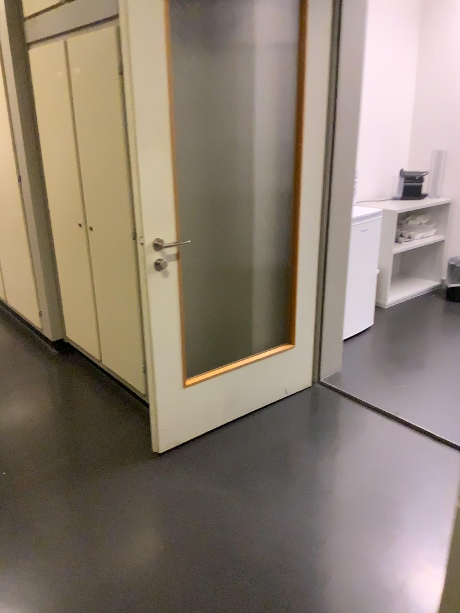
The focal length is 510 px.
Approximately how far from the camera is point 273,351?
2652 mm

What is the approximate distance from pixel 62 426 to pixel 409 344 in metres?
2.20

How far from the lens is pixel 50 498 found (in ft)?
6.82

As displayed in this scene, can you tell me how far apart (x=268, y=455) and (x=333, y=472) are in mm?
300

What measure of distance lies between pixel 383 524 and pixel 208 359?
123cm

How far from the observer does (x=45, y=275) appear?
3297mm

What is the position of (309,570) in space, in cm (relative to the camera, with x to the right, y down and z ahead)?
(27, 92, 173)

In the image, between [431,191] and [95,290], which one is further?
[431,191]

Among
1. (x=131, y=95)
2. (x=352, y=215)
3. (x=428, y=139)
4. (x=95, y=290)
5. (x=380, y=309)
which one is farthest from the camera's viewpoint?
(x=428, y=139)

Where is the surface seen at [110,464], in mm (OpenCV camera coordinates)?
(-533, 739, 2275)

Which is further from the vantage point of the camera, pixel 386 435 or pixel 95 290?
pixel 95 290

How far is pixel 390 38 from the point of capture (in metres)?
4.02

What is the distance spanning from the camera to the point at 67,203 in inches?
113

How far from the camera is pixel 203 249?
103 inches

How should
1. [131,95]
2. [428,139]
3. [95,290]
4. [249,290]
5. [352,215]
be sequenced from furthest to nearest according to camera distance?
[428,139]
[352,215]
[95,290]
[249,290]
[131,95]

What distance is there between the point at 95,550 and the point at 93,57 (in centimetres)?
200

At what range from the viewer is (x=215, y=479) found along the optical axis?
2.18 m

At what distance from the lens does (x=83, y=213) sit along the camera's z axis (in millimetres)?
2705

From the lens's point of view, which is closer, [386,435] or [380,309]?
[386,435]

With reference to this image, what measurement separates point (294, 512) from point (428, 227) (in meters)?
3.10

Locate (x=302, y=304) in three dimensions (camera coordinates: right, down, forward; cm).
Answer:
(39, 2, 270)

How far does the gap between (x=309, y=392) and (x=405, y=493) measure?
88 cm

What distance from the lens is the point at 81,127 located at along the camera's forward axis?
2.48 m
